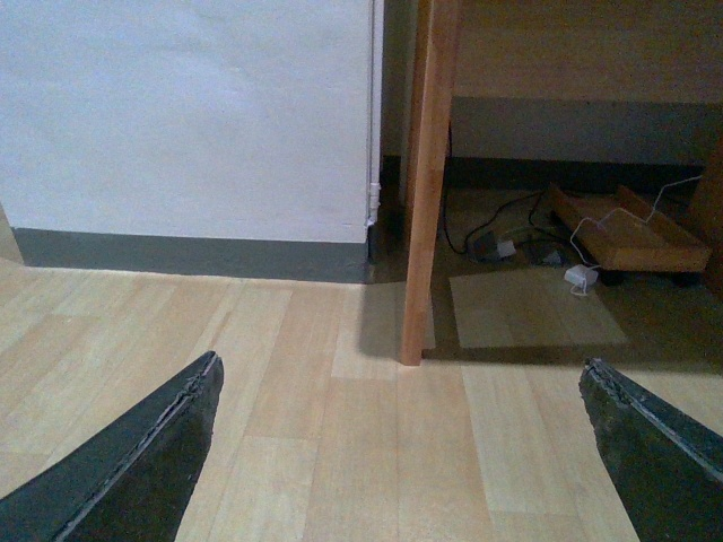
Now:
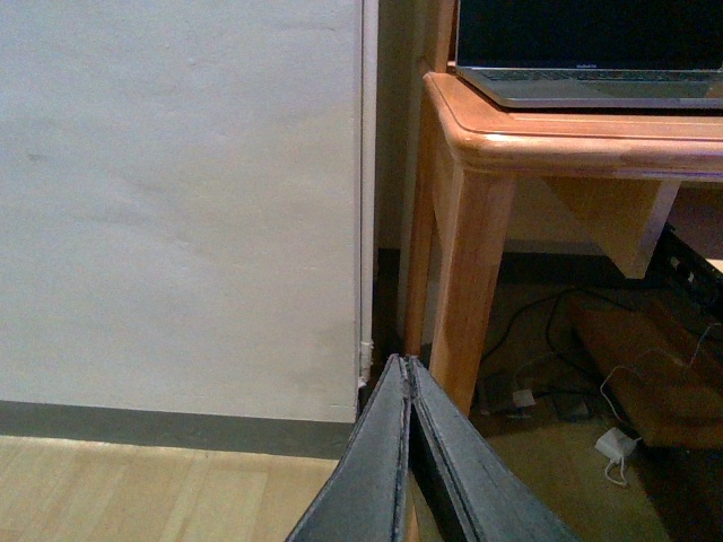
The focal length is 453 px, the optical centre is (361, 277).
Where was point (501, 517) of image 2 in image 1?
on the gripper
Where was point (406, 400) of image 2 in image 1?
on the gripper
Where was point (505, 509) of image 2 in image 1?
on the gripper
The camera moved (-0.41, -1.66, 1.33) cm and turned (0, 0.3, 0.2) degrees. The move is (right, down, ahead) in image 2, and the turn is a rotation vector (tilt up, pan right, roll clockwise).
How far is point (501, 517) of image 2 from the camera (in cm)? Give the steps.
Match in image 1: it moves with the camera, so can't triangulate
Depth by eye ≈ 6.0 cm
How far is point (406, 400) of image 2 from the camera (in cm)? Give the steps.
Match in image 1: it moves with the camera, so can't triangulate
Depth by eye ≈ 8.3 cm
